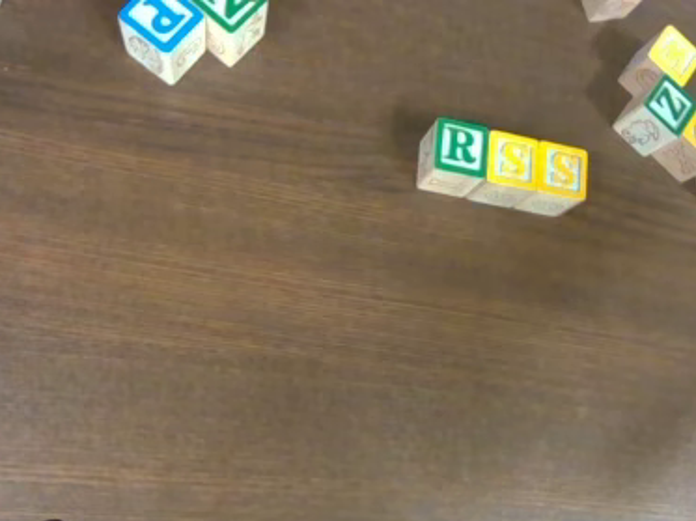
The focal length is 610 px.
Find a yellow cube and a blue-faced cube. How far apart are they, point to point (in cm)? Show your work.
Yellow cube: at (508, 185), depth ≈ 33.2 cm
Blue-faced cube: at (172, 49), depth ≈ 29.3 cm
Difference in the image plane ≈ 18.0 cm
Depth difference = 33.2 - 29.3 = 3.9 cm
Distance = sqrt(difference in the image plane^2 + depth difference^2) = sqrt(18.0^2 + 3.9^2) = 18.4 cm
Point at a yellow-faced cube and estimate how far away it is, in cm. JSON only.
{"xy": [670, 56], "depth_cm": 37.3}
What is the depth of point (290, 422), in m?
0.314
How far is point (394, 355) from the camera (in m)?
0.333
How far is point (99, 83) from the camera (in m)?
0.311
